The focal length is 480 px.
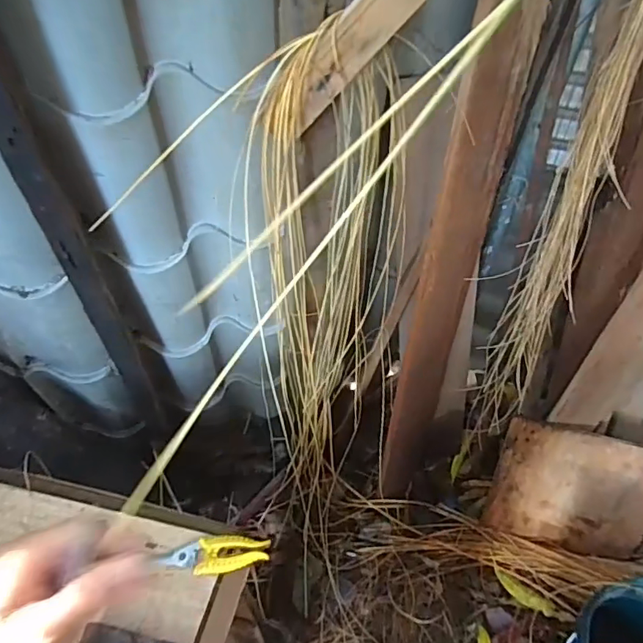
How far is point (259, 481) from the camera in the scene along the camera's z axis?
1646 millimetres

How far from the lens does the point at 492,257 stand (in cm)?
122.6

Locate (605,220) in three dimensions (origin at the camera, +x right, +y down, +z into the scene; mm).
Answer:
(562, -200, 924)

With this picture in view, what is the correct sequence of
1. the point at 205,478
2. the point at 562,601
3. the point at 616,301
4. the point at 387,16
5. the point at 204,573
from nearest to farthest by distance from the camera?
the point at 387,16 < the point at 204,573 < the point at 616,301 < the point at 562,601 < the point at 205,478

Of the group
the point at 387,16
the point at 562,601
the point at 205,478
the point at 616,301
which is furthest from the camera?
the point at 205,478

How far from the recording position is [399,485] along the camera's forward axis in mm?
1496

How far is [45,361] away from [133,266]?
33.7cm

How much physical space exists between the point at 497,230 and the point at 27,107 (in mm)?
986

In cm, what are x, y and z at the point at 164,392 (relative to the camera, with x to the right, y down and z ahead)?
(-39.3, 17.5, 125.5)

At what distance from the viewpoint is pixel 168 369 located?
1201 millimetres

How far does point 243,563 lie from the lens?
2.291 ft

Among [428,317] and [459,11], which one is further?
[428,317]

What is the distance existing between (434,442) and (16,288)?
1216mm

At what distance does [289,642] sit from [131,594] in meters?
0.699

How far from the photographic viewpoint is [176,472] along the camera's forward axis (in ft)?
4.692

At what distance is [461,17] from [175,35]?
45.8 cm

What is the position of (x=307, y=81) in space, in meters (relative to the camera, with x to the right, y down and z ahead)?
(-0.014, -0.266, 0.517)

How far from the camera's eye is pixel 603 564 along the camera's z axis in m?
1.273

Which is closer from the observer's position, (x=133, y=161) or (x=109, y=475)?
(x=133, y=161)

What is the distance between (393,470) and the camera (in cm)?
142.3

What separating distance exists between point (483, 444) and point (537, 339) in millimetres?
467

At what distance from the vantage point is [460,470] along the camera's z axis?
5.018 ft

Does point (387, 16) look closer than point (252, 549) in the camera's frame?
Yes
